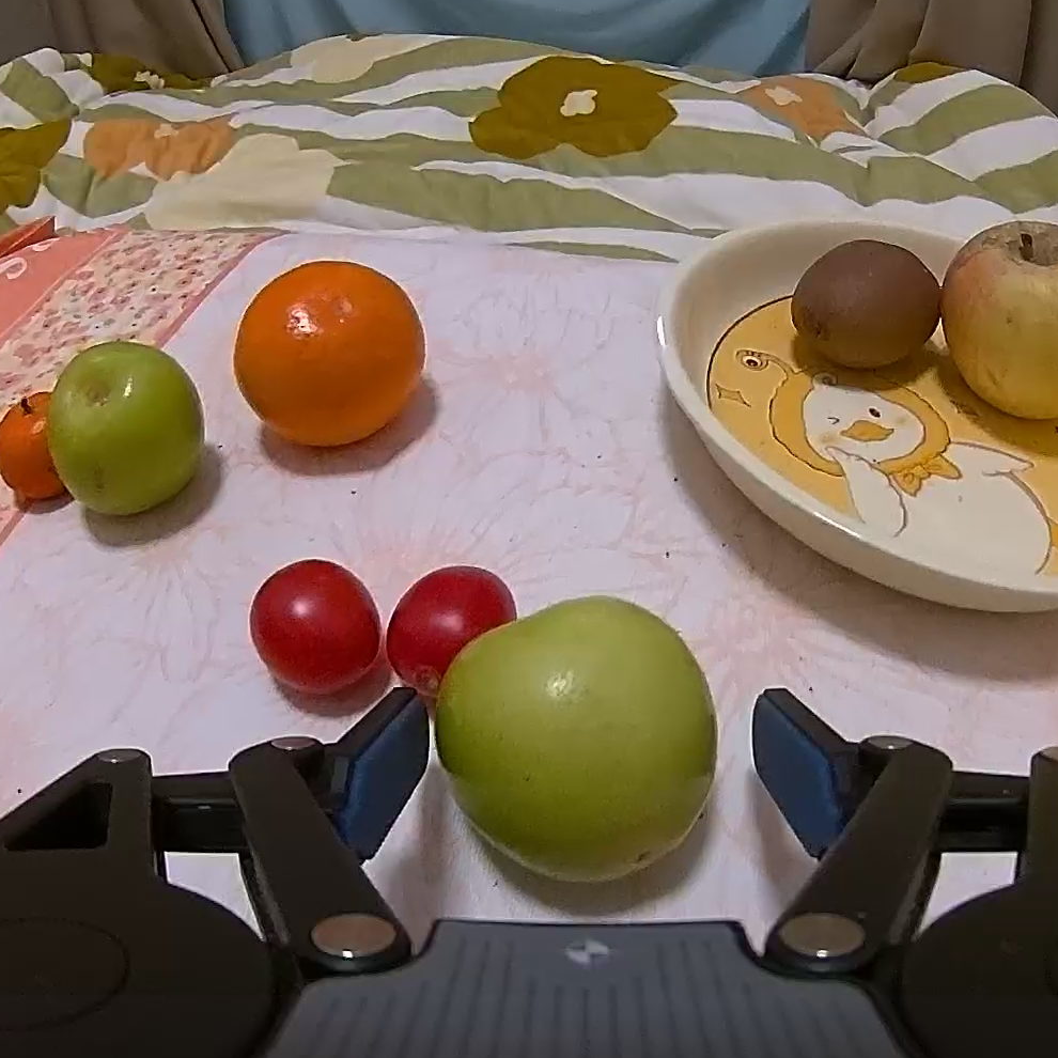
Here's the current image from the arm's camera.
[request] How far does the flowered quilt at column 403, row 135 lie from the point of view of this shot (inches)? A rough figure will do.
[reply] 35 in
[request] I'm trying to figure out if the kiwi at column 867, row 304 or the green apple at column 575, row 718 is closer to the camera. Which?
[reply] the green apple
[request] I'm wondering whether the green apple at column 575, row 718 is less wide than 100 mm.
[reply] yes
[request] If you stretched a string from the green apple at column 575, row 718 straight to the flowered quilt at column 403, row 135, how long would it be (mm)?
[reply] 952 mm
